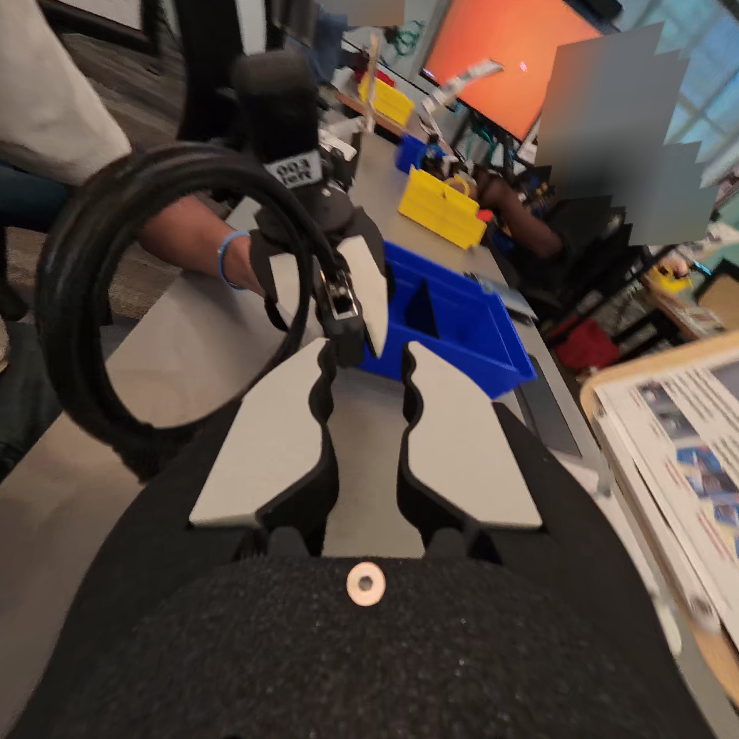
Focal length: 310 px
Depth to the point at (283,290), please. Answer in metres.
Approx. 0.206 metres.
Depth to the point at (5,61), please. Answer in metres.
Approx. 0.246 metres.
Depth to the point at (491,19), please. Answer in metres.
Approx. 2.661 metres.
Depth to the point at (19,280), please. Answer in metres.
Approx. 1.005 metres.
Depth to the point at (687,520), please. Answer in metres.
Approx. 0.295 metres.
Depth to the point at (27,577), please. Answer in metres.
Approx. 0.198 metres.
